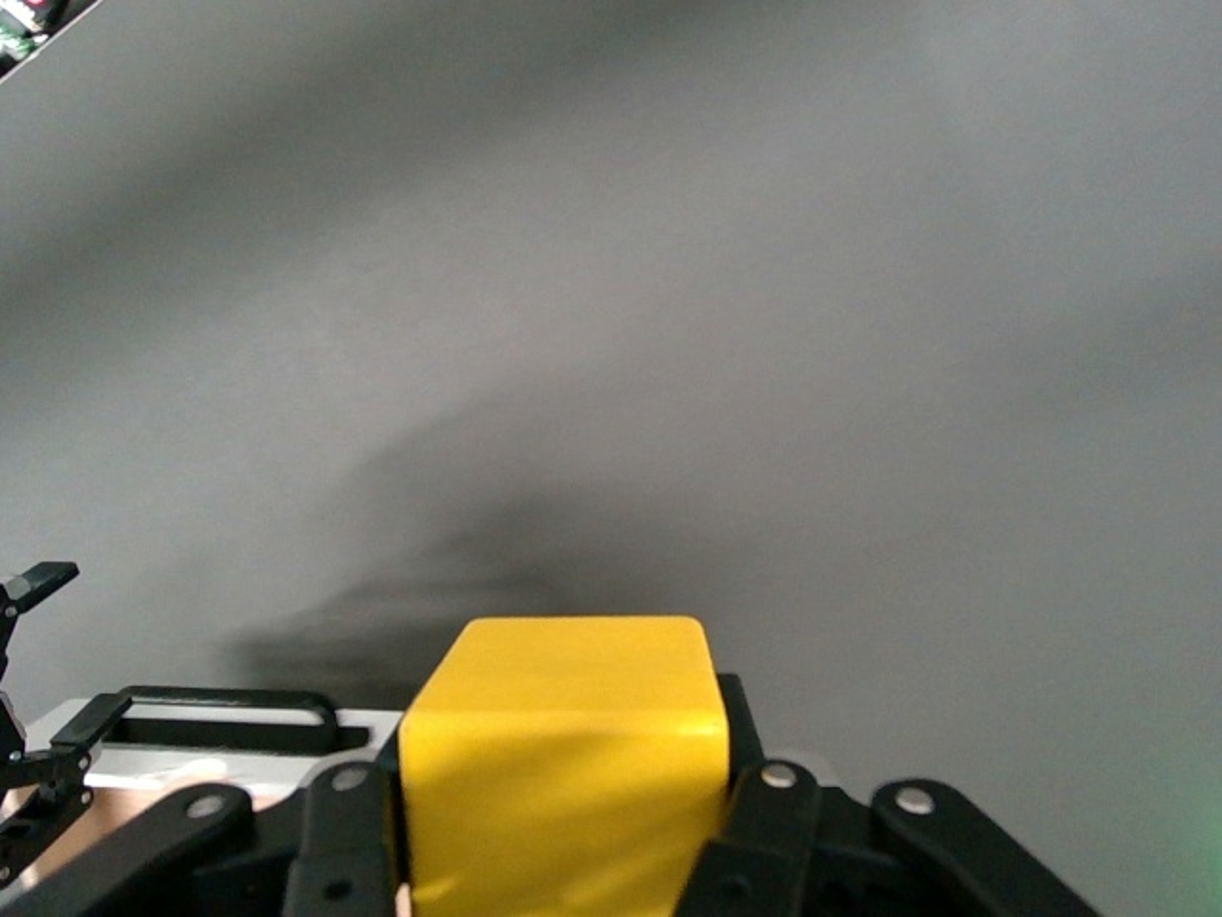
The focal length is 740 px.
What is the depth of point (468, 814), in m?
0.110
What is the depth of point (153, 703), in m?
0.477
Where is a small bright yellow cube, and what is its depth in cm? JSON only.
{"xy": [566, 740], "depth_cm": 10.8}
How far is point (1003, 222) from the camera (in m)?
0.455
